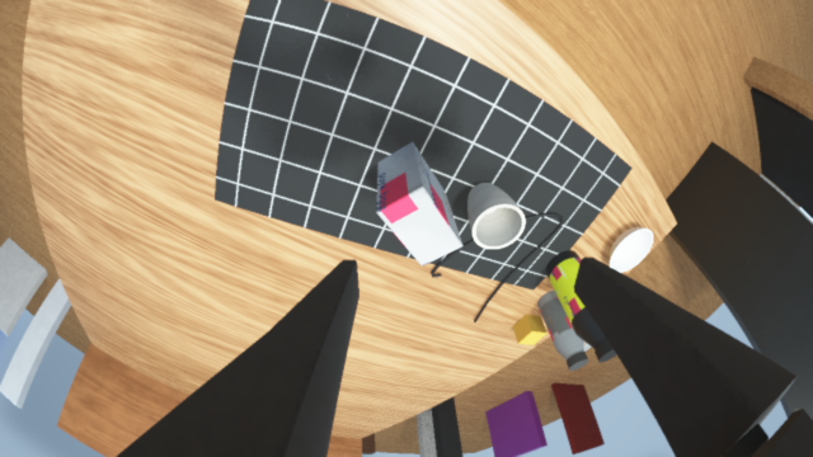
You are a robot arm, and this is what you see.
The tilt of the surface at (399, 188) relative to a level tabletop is 90°.
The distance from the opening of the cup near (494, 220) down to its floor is 0.05 m.
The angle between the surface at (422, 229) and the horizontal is 0°.
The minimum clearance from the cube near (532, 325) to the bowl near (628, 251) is 0.14 m.
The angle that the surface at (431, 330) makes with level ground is 0°.
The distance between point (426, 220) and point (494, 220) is 0.11 m.
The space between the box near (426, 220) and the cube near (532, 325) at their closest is 0.28 m.
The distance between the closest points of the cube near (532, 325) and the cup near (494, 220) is 0.22 m.
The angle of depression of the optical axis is 52°.
